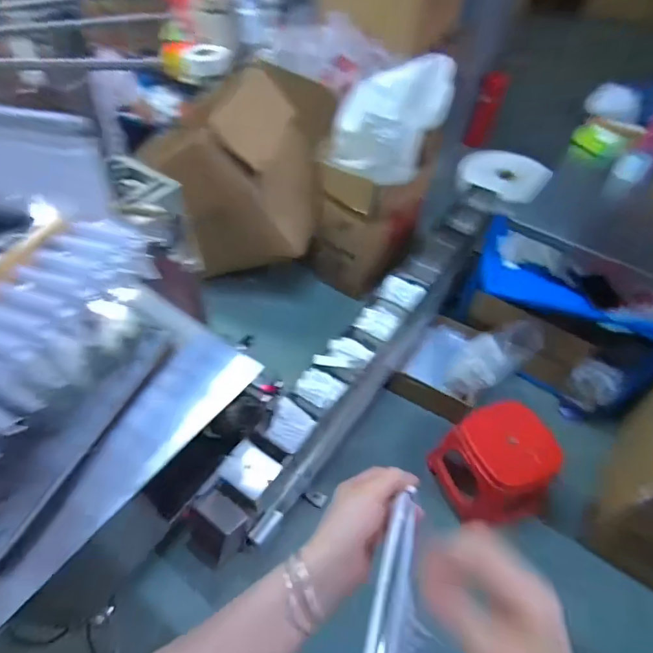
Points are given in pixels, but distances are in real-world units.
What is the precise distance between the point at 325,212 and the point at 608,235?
1.036 metres

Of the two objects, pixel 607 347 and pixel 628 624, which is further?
pixel 607 347

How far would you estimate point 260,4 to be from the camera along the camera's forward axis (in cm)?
225.0

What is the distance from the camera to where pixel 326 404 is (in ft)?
4.051

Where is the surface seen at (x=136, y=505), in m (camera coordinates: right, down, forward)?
(-0.507, 0.478, 1.144)

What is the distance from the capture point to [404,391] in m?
1.634

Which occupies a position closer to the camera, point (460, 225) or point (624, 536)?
point (624, 536)

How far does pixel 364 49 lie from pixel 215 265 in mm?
1197

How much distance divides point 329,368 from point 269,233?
2.290 feet

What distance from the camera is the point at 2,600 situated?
3.059 feet

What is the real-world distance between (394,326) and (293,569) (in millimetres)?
1109

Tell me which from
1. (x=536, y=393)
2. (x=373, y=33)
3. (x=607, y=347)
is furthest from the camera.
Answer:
(x=373, y=33)

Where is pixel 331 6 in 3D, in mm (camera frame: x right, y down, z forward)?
(20, -1578, 2264)

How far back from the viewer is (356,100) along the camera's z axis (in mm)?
1623

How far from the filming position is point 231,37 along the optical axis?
2.243 m

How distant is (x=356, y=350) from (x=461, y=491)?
21.50 inches

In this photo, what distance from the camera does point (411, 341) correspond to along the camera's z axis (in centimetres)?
162.5

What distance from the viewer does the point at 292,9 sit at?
2.292 metres

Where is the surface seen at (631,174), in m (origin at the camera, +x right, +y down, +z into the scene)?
(1.034, -0.514, 1.570)

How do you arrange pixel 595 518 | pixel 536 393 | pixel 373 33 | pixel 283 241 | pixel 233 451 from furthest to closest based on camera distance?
pixel 373 33, pixel 283 241, pixel 536 393, pixel 595 518, pixel 233 451

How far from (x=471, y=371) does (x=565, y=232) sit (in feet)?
2.270

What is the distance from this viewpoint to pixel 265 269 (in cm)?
179.6

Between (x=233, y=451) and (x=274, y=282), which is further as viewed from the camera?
(x=274, y=282)
